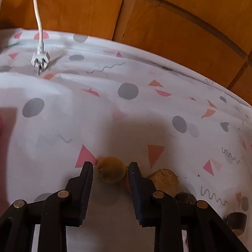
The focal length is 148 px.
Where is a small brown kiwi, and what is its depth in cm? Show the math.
Location: (111, 171)
Edges: (108, 183), (114, 157)
Size in pixels = sqrt((114 - 108)**2 + (183 - 157)**2) = 27 px
Real size ~ 2.5 cm
Depth = focal length * real size / size in pixels = 148 * 2.5 / 27 = 13.7 cm
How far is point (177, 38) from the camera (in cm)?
27.7
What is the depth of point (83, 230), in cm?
10.3
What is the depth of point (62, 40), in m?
0.26
